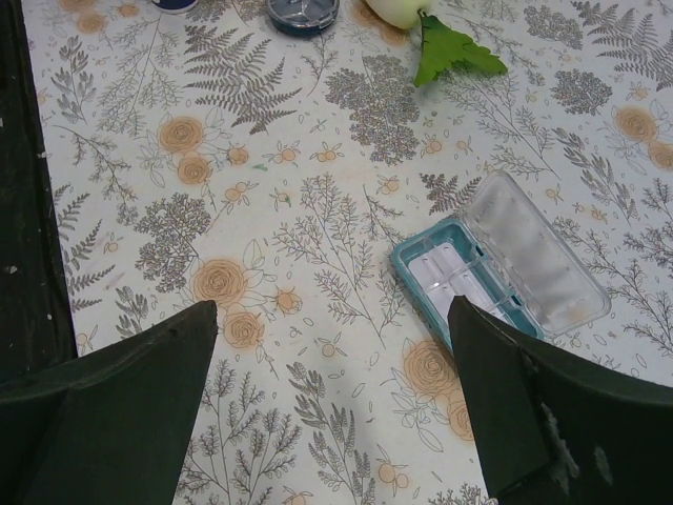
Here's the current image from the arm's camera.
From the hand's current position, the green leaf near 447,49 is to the right.
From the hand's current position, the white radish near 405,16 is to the right.
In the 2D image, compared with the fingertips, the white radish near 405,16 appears higher.
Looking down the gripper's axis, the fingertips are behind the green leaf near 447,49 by 30.1 centimeters.
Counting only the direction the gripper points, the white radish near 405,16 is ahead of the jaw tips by 35.5 centimeters.
